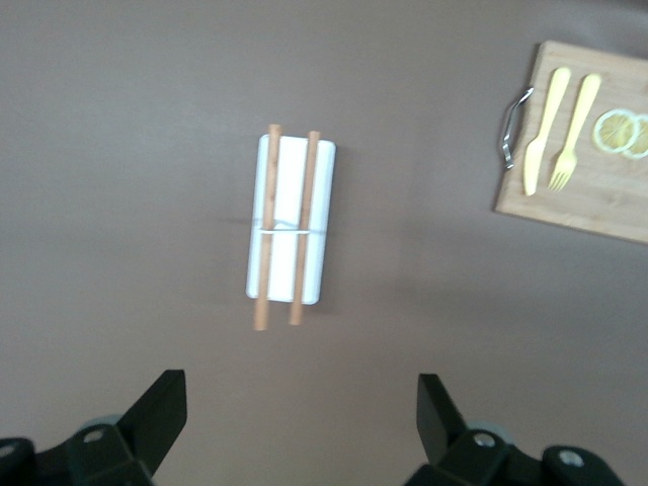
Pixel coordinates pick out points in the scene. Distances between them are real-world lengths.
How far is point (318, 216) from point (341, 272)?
0.09 metres

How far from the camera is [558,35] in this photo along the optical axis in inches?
21.36

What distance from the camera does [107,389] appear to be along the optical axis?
0.62 meters

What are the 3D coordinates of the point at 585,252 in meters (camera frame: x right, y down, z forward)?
(0.391, 0.008, 0.589)

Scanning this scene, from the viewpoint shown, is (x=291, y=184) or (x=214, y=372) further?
(x=214, y=372)

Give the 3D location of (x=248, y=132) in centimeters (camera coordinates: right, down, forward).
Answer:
(-11.3, -16.5, 56.0)

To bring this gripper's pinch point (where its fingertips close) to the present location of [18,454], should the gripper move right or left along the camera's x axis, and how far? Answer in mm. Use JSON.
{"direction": "left", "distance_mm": 66}

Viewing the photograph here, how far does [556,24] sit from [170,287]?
0.67m

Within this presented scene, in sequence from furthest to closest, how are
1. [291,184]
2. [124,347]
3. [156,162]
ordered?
[124,347] → [156,162] → [291,184]

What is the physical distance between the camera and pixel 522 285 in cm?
59.6

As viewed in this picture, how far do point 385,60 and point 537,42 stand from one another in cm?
21.4

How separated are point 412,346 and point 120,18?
633mm

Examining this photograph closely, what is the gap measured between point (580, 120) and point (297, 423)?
62.0 cm

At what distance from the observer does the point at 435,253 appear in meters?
0.59

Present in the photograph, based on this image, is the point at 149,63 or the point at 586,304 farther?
the point at 586,304

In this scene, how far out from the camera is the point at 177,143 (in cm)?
56.3

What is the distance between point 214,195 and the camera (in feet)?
1.88

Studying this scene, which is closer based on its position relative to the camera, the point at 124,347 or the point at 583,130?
the point at 583,130

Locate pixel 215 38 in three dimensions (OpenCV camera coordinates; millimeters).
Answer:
(-156, -289, 541)

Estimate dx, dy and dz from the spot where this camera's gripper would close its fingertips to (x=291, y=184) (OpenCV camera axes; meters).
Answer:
(-0.039, -0.147, 0.368)

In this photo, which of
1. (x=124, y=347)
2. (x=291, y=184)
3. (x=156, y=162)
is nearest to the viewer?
(x=291, y=184)

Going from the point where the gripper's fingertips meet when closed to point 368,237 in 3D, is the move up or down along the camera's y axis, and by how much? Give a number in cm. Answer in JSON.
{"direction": "up", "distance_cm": 7.7}

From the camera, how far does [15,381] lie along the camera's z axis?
0.62 metres

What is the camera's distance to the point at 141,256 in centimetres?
58.8

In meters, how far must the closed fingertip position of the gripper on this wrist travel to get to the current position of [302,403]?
0.50

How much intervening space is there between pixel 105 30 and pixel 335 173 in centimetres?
37.4

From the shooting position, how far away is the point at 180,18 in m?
0.54
